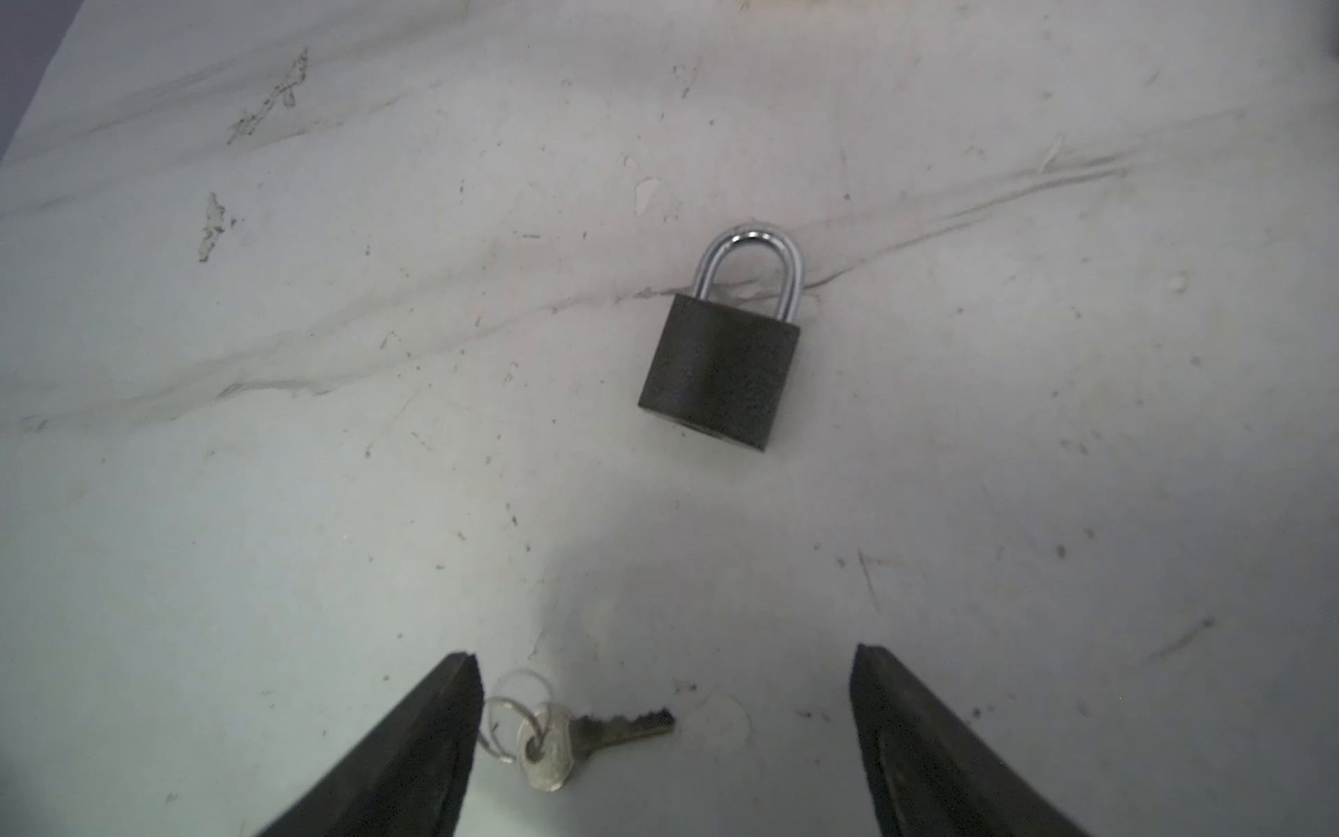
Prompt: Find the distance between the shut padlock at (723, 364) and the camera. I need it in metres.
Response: 0.108m.

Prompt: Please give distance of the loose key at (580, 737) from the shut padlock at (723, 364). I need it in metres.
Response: 0.090m.

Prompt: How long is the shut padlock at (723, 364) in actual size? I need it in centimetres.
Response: 5.4cm.

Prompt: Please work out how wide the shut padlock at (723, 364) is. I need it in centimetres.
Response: 3.1cm.

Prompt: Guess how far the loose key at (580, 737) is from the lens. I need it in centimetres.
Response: 11.2cm.

